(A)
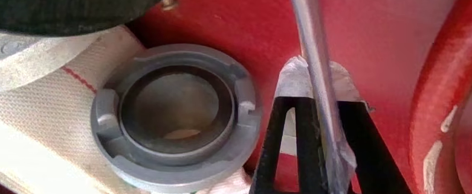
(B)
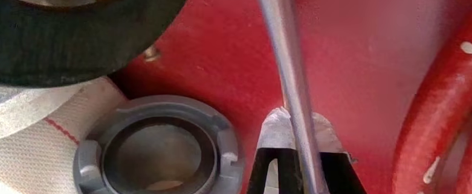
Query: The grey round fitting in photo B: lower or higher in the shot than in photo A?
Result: lower
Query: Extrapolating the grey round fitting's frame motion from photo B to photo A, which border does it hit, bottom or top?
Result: top
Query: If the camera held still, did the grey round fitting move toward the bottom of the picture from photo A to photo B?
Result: yes
